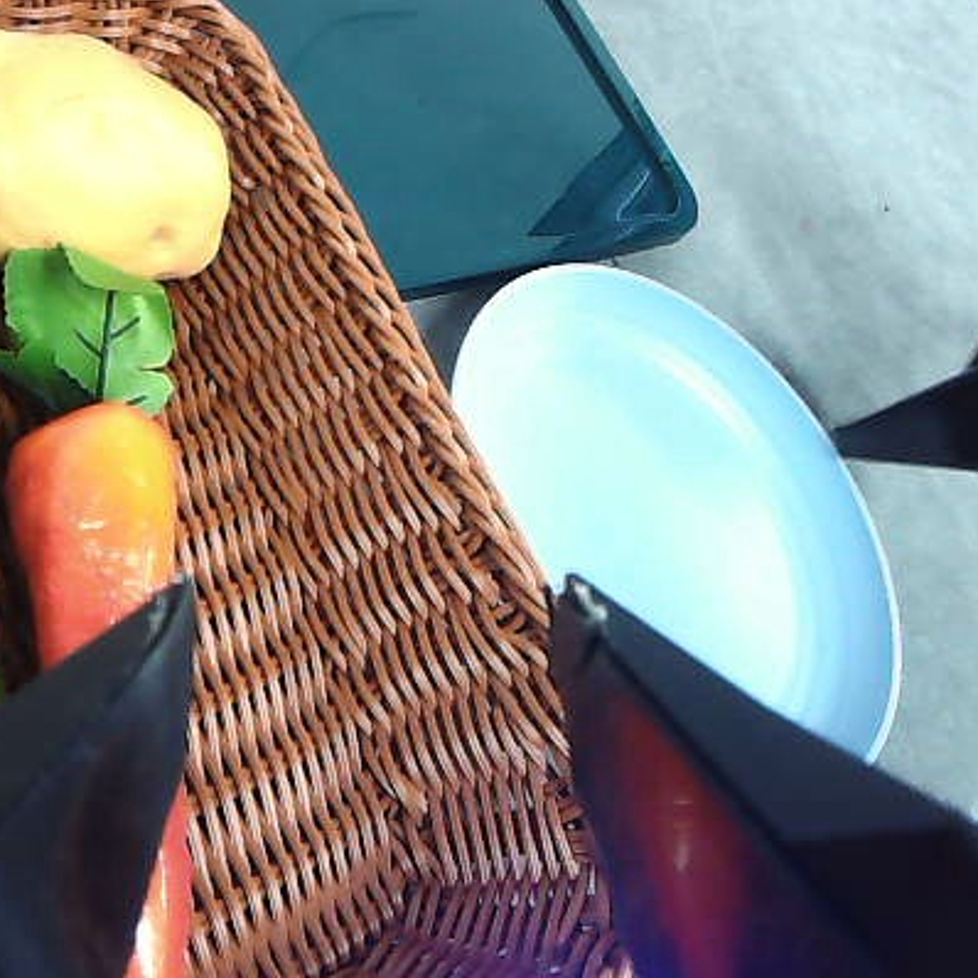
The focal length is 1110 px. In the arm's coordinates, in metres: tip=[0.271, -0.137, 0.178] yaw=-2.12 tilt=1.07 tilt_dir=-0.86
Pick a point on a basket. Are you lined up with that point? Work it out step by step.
Basket: pixel (372, 524)
Spot straight below the gripper: (18, 934)
Gap right in the picture ~ 0.068 m
Gap up in the picture ~ 0.100 m
Picture right, in the arm's axes = (cos(yaw), sin(yaw)) = (cos(-2.12), sin(-2.12)) = (-0.522, -0.853)
Picture up, in the arm's axes = (-sin(yaw), cos(yaw)) = (0.853, -0.522)
Move = gap right * picture right + gap up * picture up = 0.068 * (-0.522, -0.853) + 0.100 * (0.853, -0.522) = (0.050, -0.110) m
Goal = tip + move = (0.271, -0.137) + (0.050, -0.110) = (0.321, -0.247) m
Distance to move = sqrt(0.050**2 + (-0.110)**2) = 0.121 m
Lined up (within 0.02 m)? 0.121 >= 0.02, so no
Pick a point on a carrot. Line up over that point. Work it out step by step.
Carrot: pixel (94, 492)
Spot straight below the gripper: (18, 934)
Gap right in the picture ~ -0.010 m, ignoring height (the point only appears right of the landing spot because of the viewpoint)
Gap up in the picture ~ 0.081 m
Picture right, in the arm's axes = (cos(yaw), sin(yaw)) = (cos(-2.12), sin(-2.12)) = (-0.522, -0.853)
Picture up, in the arm's axes = (-sin(yaw), cos(yaw)) = (0.853, -0.522)
Move = gap right * picture right + gap up * picture up = -0.010 * (-0.522, -0.853) + 0.081 * (0.853, -0.522) = (0.074, -0.034) m
Goal = tip + move = (0.271, -0.137) + (0.074, -0.034) = (0.345, -0.171) m
Distance to move = sqrt(0.074**2 + (-0.034)**2) = 0.081 m
Lined up to begin with (within 0.02 m)? 0.081 >= 0.02, so no
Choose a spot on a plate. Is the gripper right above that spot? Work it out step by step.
Plate: pixel (662, 468)
Spot straight below the gripper: (18, 934)
Gap right in the picture ~ 0.213 m
Gap up in the picture ~ 0.179 m
Picture right, in the arm's axes = (cos(yaw), sin(yaw)) = (cos(-2.12), sin(-2.12)) = (-0.522, -0.853)
Picture up, in the arm's axes = (-sin(yaw), cos(yaw)) = (0.853, -0.522)
Move = gap right * picture right + gap up * picture up = 0.213 * (-0.522, -0.853) + 0.179 * (0.853, -0.522) = (0.042, -0.275) m
Goal = tip + move = (0.271, -0.137) + (0.042, -0.275) = (0.313, -0.412) m
Distance to move = sqrt(0.042**2 + (-0.275)**2) = 0.278 m
Lined up (within 0.02 m)? 0.278 >= 0.02, so no
